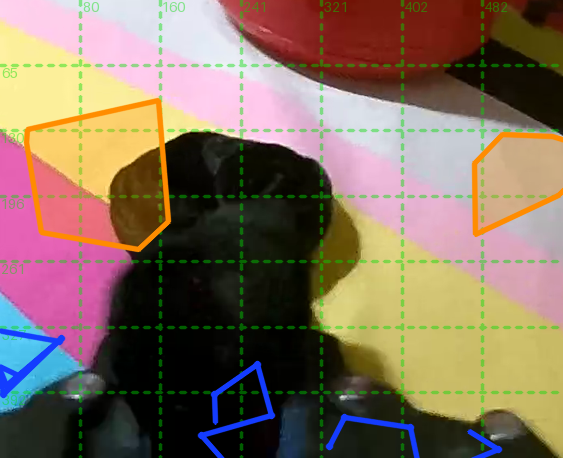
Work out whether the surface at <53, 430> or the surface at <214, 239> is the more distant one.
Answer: the surface at <214, 239>
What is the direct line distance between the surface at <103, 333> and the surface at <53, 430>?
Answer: 4.7 cm
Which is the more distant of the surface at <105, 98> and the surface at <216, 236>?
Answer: the surface at <105, 98>
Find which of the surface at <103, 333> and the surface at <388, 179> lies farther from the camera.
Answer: the surface at <388, 179>
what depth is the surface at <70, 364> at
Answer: 11.0 cm
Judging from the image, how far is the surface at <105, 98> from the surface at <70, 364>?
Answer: 8.7 cm
